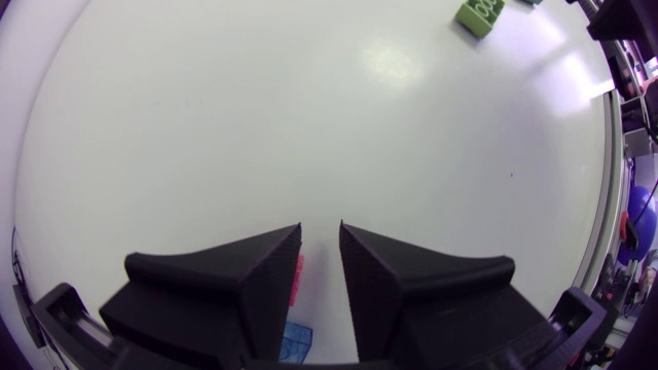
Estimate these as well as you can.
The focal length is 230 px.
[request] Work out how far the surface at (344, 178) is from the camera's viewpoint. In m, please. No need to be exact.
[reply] 0.14 m
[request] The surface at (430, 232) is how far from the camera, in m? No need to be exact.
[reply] 0.13 m
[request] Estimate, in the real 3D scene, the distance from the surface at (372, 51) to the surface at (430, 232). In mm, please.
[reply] 125 mm
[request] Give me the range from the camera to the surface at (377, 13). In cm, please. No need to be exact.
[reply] 15 cm
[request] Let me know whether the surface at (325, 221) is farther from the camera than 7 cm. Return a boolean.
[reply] true
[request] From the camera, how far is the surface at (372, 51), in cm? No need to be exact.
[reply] 14 cm
